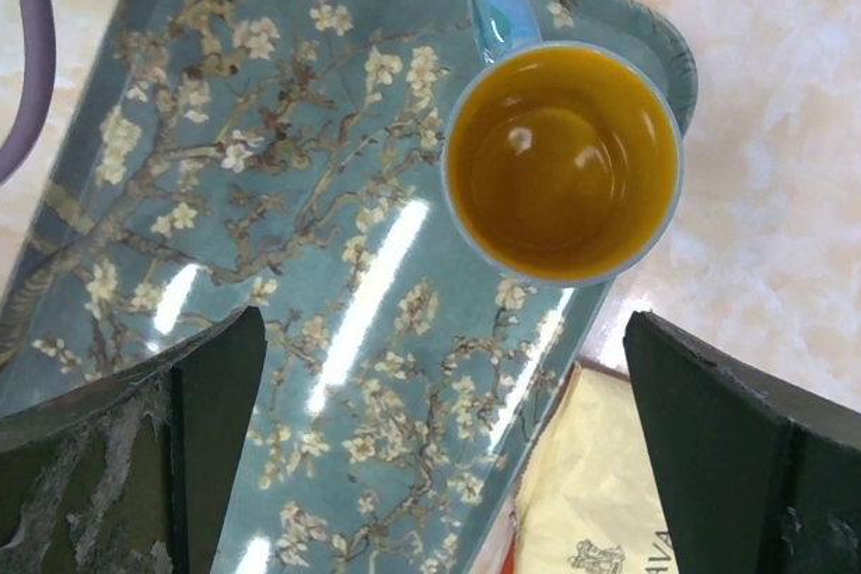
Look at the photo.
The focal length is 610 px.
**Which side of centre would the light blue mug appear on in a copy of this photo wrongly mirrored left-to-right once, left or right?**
left

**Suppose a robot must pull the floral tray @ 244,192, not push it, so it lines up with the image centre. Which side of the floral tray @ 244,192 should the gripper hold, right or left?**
right

